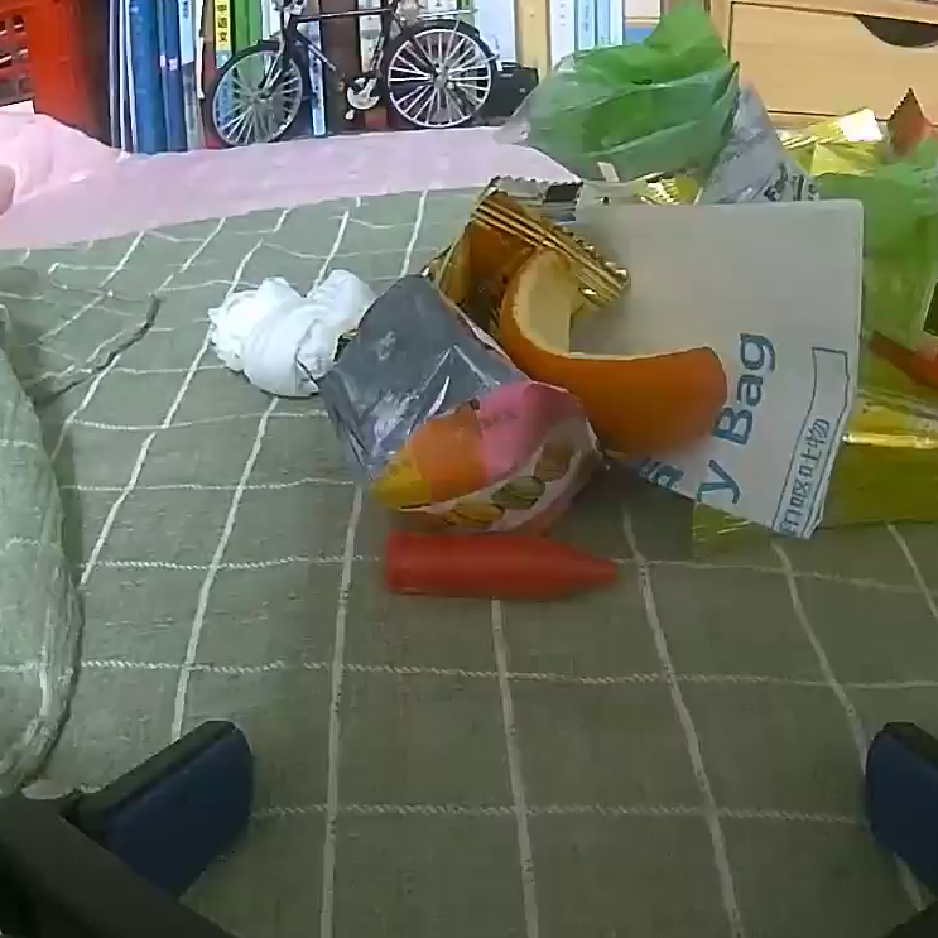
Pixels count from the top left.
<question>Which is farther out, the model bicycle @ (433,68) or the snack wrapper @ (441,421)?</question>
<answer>model bicycle</answer>
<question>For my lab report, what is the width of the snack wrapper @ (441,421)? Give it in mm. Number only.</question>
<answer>34</answer>
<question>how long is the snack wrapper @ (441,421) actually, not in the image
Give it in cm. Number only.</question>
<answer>5.4</answer>
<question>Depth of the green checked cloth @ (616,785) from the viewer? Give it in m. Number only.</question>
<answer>0.150</answer>
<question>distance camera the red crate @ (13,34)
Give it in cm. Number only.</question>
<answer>42.0</answer>
